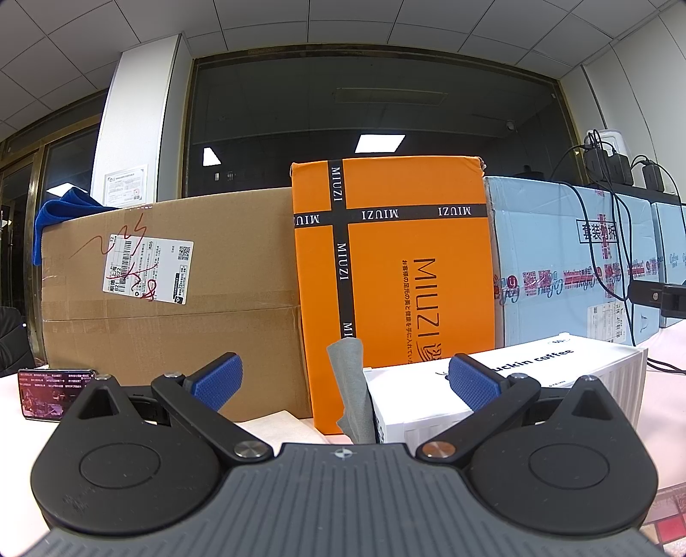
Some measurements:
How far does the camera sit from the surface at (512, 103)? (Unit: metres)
2.619

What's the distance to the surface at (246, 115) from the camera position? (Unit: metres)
2.716

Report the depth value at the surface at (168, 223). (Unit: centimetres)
34.9

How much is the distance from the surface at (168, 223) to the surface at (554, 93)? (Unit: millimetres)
3475

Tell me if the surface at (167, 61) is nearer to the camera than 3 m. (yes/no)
Yes

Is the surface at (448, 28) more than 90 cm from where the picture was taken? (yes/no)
Yes

